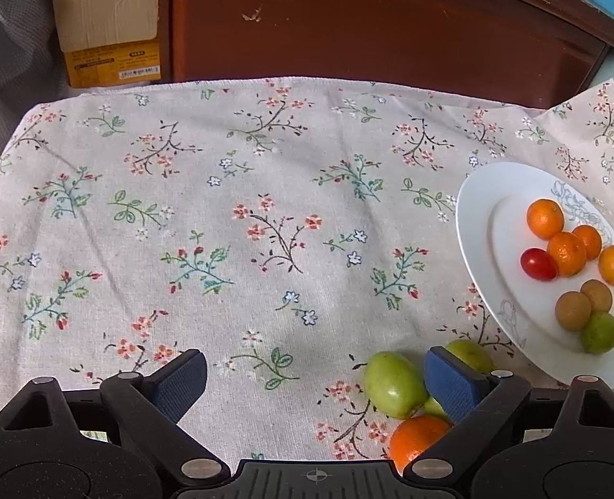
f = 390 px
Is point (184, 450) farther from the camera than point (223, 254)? no
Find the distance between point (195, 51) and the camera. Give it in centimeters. 28.4 centimeters
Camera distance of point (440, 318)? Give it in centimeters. 22.5 centimeters
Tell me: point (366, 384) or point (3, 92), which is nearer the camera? point (366, 384)
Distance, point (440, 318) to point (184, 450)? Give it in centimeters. 19.1 centimeters
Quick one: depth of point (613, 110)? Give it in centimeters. 30.1 centimeters
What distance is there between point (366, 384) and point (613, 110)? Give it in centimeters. 38.0 centimeters
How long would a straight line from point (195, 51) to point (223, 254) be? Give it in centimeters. 18.0 centimeters
